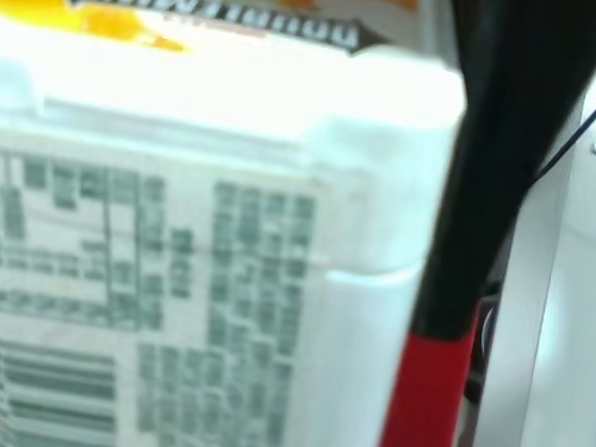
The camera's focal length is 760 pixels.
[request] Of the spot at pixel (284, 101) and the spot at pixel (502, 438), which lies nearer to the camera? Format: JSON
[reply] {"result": "spot at pixel (284, 101)"}
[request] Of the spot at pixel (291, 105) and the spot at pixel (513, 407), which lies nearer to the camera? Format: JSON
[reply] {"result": "spot at pixel (291, 105)"}
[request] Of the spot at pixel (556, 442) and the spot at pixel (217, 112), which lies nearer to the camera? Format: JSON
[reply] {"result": "spot at pixel (217, 112)"}
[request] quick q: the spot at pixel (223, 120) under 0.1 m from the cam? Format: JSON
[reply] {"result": true}
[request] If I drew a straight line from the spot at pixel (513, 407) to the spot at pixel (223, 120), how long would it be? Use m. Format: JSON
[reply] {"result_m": 0.566}
